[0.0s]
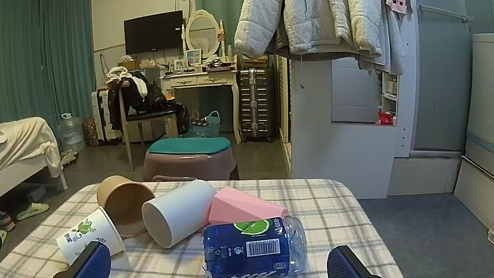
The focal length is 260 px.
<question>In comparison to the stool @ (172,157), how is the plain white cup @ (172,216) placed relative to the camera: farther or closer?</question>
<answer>closer</answer>
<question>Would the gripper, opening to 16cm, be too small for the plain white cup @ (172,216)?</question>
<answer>no</answer>
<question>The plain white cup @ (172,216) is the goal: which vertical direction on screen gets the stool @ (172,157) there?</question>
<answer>down</answer>
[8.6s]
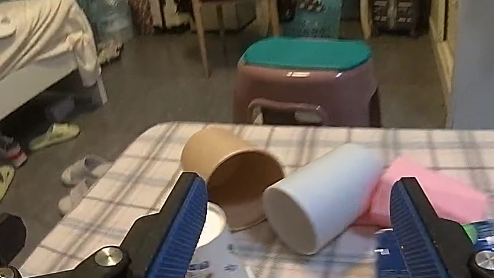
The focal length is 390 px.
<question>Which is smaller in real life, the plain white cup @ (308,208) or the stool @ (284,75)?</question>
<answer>plain white cup</answer>
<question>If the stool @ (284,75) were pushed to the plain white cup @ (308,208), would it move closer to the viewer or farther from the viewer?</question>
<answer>closer</answer>
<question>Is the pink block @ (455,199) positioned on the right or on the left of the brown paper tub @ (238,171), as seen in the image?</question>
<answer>right</answer>
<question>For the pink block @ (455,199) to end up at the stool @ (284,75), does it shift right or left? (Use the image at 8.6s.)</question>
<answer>left</answer>
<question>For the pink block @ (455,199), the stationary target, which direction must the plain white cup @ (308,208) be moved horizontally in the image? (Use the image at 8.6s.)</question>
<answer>right</answer>
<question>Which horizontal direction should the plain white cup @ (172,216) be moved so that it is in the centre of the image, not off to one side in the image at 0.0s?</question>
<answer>right</answer>
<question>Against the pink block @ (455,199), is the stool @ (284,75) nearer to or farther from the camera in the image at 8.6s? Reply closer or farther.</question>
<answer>farther</answer>
